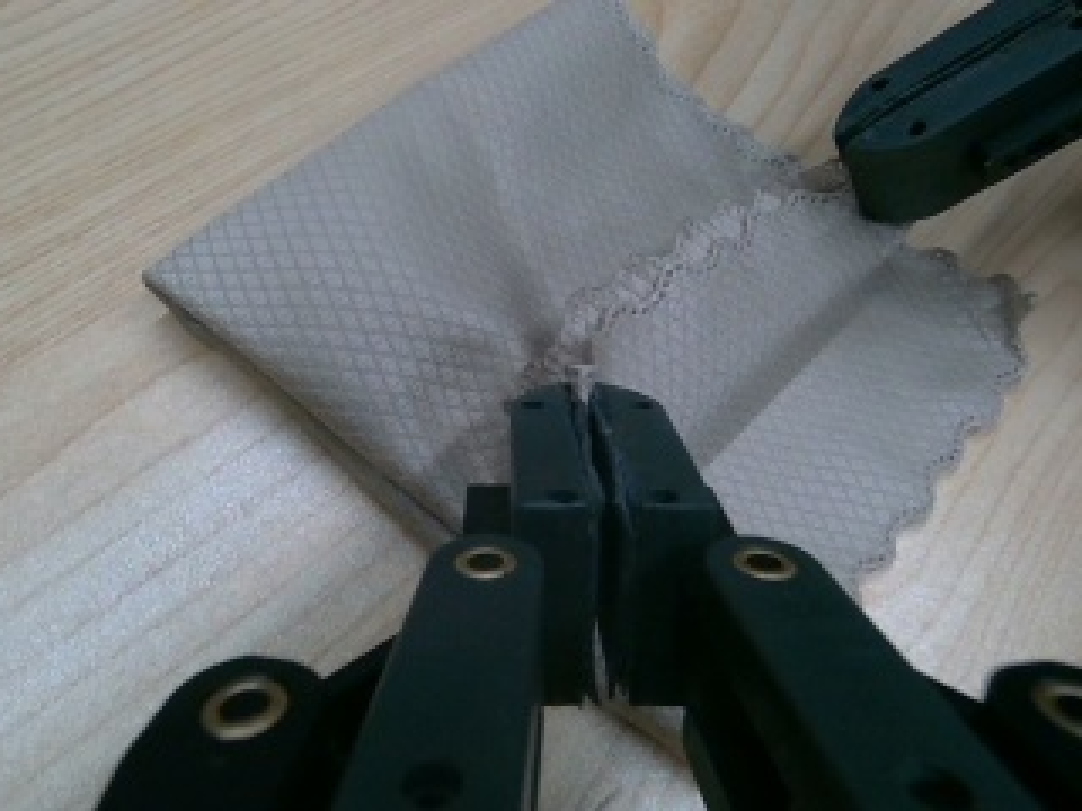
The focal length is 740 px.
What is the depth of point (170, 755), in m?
0.052
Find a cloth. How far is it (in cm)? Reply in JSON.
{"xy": [546, 228], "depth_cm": 13.4}
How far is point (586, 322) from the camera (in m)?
0.115
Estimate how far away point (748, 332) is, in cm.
12.4
